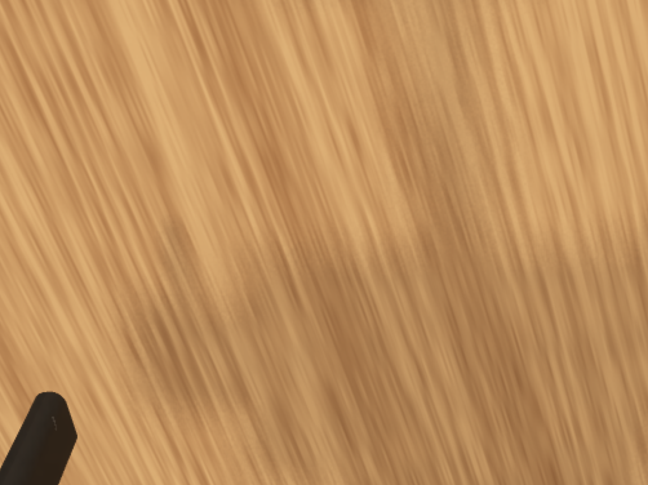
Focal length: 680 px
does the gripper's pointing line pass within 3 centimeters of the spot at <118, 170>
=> No
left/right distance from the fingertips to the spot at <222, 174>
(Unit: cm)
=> Left: 3.6 centimeters
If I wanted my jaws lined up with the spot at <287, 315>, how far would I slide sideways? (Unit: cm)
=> Left: 2.4 centimeters
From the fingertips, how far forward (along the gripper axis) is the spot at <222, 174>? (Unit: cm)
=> 5.7 centimeters
